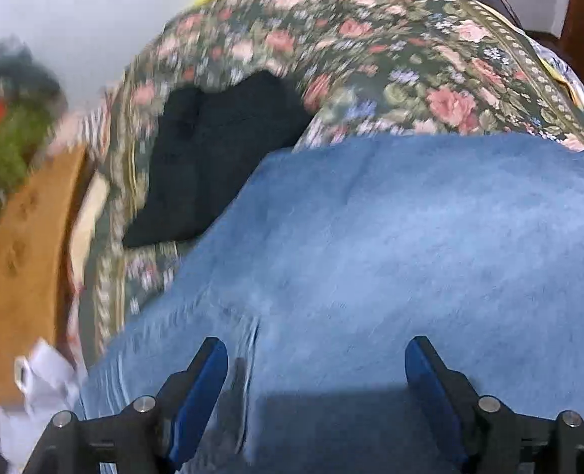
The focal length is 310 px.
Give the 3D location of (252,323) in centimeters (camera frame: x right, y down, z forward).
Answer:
(-2.1, 4.4, 15.2)

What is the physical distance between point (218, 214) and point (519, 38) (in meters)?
0.548

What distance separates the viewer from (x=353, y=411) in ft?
0.328

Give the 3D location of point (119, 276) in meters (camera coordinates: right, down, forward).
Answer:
(-0.184, 0.038, 0.289)

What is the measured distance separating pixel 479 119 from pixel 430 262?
0.695ft

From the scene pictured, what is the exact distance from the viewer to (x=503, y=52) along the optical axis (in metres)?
0.343

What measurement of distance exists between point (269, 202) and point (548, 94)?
1.490 feet

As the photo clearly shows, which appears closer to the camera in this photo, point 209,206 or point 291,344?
point 291,344

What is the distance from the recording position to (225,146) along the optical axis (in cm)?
36.1

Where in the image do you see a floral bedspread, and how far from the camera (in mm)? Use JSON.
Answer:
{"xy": [391, 50], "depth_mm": 287}

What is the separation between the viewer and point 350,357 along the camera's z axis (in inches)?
4.54

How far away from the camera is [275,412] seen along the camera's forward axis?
0.111 m

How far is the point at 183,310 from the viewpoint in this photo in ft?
0.607

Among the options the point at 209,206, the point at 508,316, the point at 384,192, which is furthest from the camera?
the point at 209,206

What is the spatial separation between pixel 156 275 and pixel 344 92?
25.6cm

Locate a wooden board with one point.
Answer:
[24, 261]

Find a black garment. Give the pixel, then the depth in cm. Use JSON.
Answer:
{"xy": [220, 151], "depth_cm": 36.0}

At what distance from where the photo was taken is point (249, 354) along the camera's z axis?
13.9cm

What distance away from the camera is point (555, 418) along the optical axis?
0.227 feet

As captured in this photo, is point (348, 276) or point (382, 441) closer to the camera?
point (382, 441)
